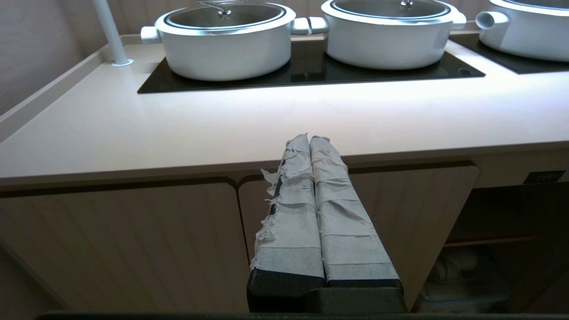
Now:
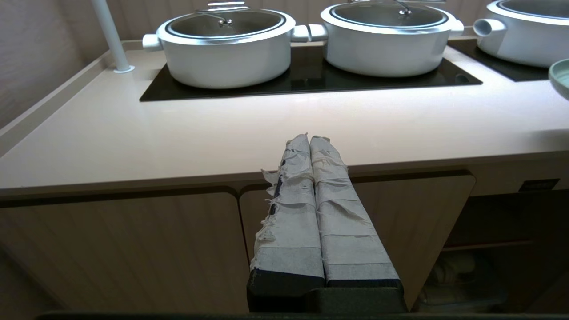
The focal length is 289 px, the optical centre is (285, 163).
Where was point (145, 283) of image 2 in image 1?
[142, 277]
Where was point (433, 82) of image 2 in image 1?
[435, 74]
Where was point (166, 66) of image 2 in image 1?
[165, 59]
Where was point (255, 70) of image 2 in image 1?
[255, 62]
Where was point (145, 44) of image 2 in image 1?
[143, 37]
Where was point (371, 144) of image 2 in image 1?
[373, 134]
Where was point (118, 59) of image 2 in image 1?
[116, 53]
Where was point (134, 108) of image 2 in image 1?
[132, 100]
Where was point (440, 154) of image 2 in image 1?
[443, 144]
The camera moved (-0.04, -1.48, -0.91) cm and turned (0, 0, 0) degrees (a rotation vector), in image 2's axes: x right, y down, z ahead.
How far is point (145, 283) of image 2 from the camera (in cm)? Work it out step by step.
In image 1: (142, 277)
Lens distortion: small
With the camera's turn undone = (142, 277) rotated by (0, 0, 0) degrees = (142, 277)
Parallax in y = 277 - 283 = -6 px, too small to triangulate
Depth by eye ≈ 56.4 cm
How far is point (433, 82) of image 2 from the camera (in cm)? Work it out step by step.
In image 1: (435, 74)
Lens distortion: small
With the camera's turn undone = (435, 74) rotated by (0, 0, 0) degrees = (435, 74)
Parallax in y = 74 - 82 = -8 px, too small to triangulate
Depth by eye ≈ 67.6 cm
